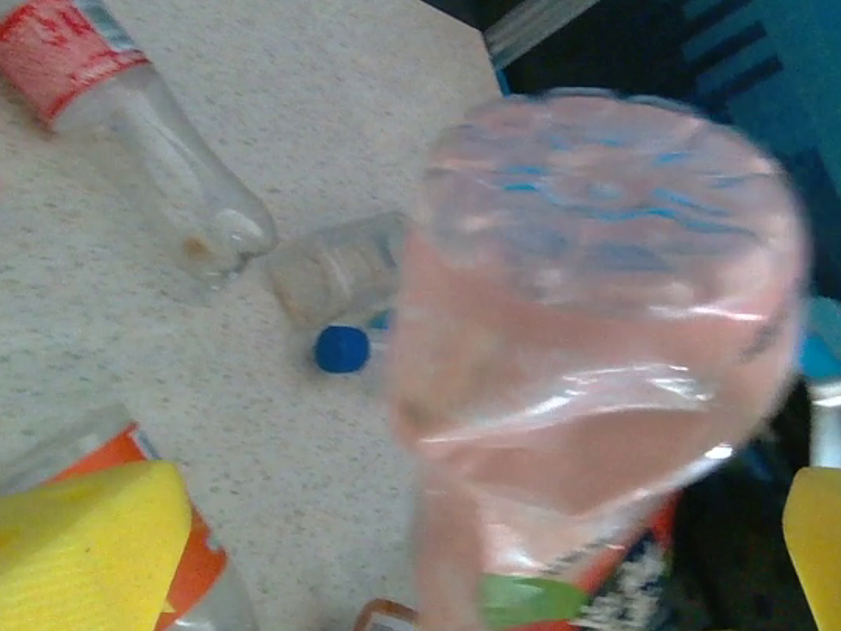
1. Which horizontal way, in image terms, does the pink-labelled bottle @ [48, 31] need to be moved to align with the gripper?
Right
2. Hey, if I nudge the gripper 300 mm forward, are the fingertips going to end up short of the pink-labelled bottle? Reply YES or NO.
NO
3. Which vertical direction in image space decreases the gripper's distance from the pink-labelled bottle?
Up
